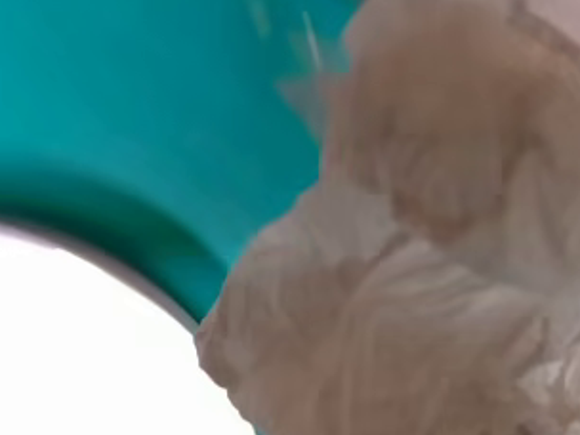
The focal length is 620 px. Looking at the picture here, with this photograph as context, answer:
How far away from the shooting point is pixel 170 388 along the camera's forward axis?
23.5 cm

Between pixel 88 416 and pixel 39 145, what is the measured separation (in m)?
0.106

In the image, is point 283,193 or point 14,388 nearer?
point 283,193

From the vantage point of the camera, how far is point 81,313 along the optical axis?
0.741 ft

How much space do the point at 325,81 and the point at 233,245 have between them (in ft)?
0.212

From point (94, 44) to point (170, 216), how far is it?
57 millimetres

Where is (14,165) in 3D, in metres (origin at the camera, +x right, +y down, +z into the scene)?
(-0.087, -0.017, 0.213)

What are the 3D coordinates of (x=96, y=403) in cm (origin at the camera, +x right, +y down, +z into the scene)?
(-7.2, 7.0, 24.4)

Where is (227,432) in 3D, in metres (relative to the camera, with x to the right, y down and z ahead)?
(-0.023, 0.082, 0.239)

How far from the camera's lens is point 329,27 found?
0.181 m

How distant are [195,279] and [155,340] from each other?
26 mm

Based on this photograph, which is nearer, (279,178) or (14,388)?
(279,178)

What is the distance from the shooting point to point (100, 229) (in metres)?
0.219

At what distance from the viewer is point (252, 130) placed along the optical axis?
19.8cm

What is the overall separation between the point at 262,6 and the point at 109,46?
4.7 centimetres

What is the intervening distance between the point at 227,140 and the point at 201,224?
0.031 meters

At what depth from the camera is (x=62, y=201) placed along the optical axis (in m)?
0.217

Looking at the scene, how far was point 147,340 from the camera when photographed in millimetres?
227

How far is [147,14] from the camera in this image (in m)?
0.188

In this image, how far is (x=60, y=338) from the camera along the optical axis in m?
0.233
